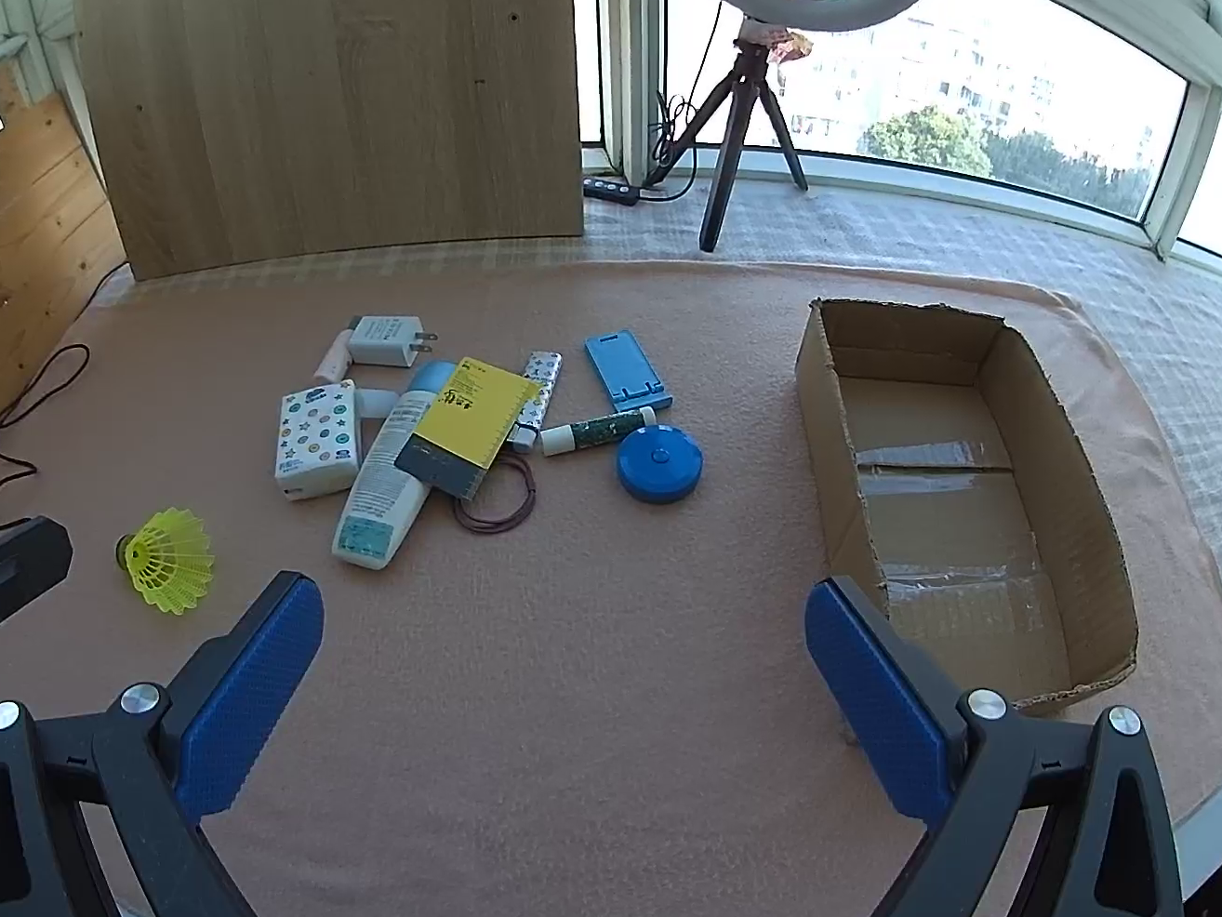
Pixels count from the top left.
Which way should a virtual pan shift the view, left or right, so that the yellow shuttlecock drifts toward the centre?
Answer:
left
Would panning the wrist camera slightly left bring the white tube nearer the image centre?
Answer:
yes
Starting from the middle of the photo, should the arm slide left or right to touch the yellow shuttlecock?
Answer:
left
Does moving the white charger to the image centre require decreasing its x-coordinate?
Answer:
no
